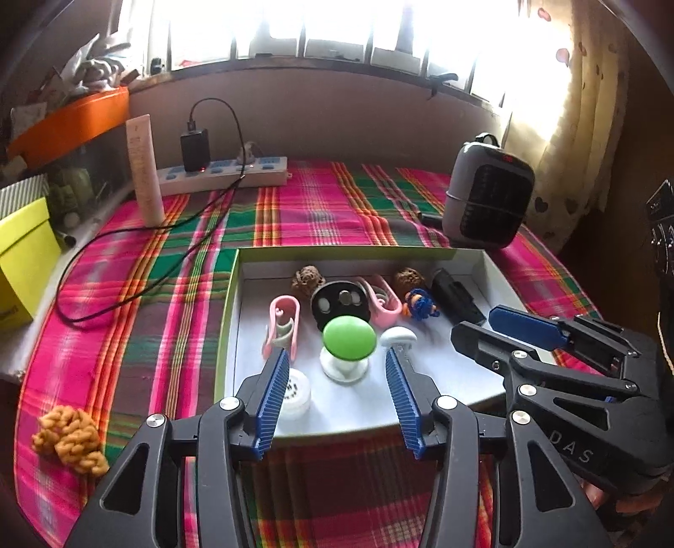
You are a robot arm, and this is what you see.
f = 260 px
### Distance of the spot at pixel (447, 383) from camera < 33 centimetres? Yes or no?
Yes.

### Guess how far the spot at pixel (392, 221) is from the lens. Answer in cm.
31.8 centimetres.

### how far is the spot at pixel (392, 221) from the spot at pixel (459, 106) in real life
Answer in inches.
17.9 inches.

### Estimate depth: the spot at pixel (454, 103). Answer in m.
0.466 metres.

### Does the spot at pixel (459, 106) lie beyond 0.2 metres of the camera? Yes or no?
Yes.

